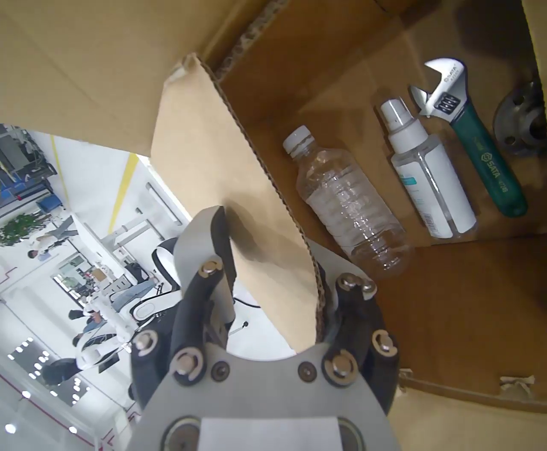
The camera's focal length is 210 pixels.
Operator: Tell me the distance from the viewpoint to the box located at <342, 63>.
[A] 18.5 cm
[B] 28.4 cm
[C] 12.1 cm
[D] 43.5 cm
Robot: A
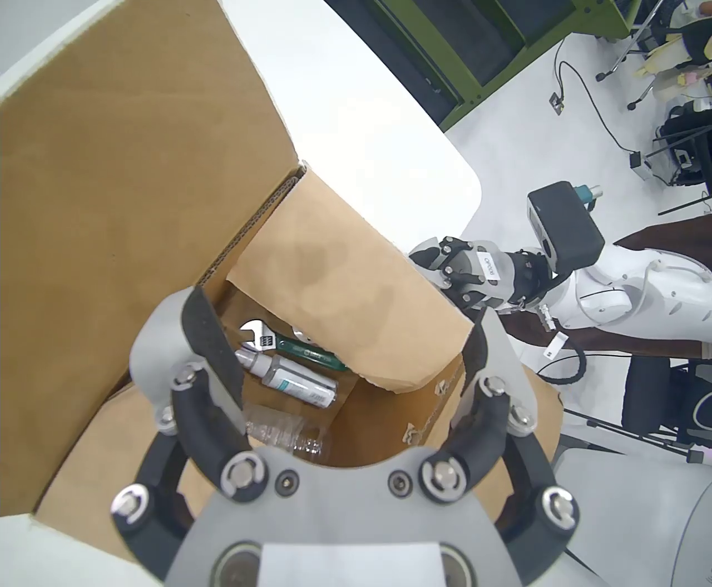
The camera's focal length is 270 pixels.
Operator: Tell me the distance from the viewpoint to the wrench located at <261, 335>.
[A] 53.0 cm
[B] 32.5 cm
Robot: B
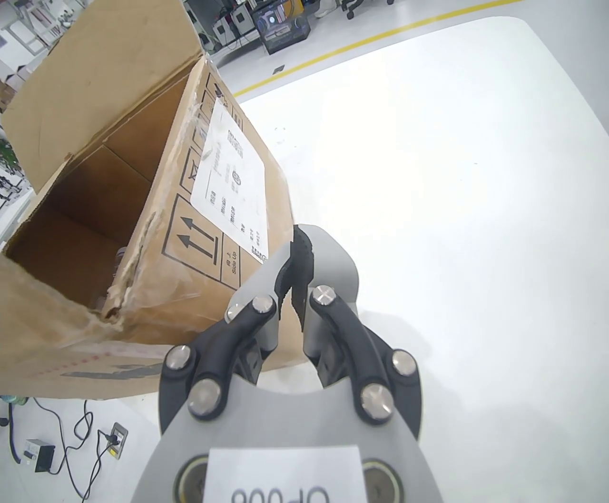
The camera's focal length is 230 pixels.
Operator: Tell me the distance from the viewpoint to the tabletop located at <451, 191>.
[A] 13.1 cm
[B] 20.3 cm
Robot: B
